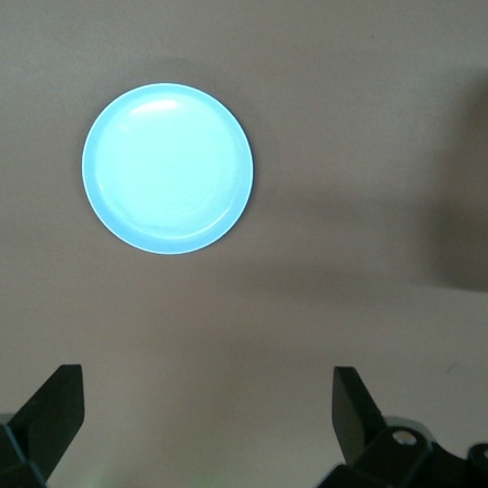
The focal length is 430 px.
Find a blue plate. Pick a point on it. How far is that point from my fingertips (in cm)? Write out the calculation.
Where the fingertips would meet: at (207, 390), depth ≈ 16.4 cm
Blue plate: at (169, 159), depth ≈ 47.0 cm
Ahead = object depth − fingertip depth = 47.0 − 16.4 = 30.6 cm
Right of the fingertips ≈ -6.2 cm
Down from the fingertips ≈ -14.1 cm
Straight-line distance = √(ahead² + right² + down²) = √(30.6² + (-6.2)² + (-14.1)²) = 34.3 cm
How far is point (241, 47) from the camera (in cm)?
45.1
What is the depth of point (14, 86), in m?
0.452
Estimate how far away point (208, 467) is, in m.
0.572
